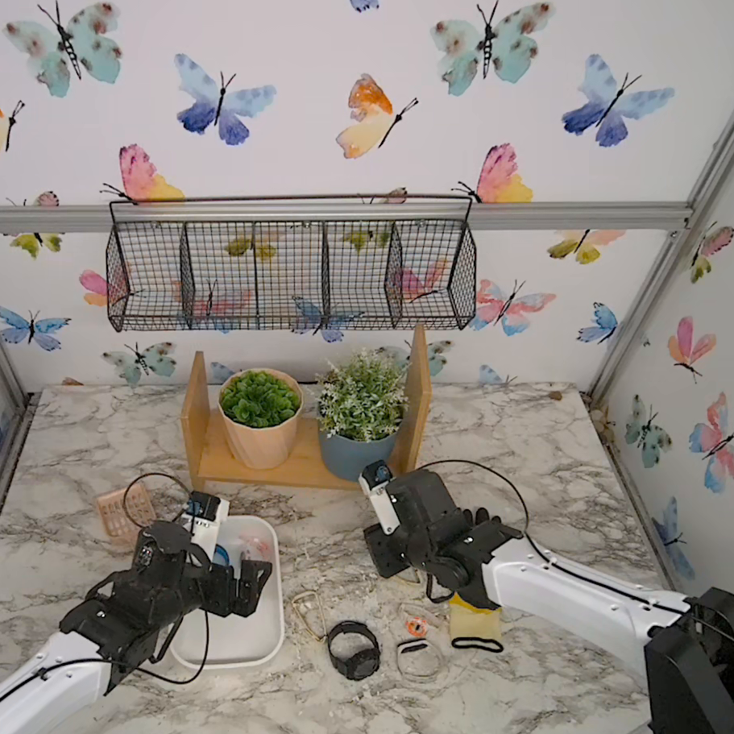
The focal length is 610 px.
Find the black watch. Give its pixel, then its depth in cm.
(353, 646), 90.6 cm
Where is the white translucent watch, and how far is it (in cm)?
(417, 658), 89.2 cm
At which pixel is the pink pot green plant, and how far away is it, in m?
(260, 408), 0.946 m
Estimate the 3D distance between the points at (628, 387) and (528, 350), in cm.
22.2
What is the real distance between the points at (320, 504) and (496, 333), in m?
0.485
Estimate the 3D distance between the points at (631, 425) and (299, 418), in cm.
67.8
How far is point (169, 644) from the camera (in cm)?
72.7
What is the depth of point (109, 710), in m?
0.854
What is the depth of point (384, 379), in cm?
91.3
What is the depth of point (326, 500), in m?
1.072
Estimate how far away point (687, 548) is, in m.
1.020
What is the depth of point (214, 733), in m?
0.834
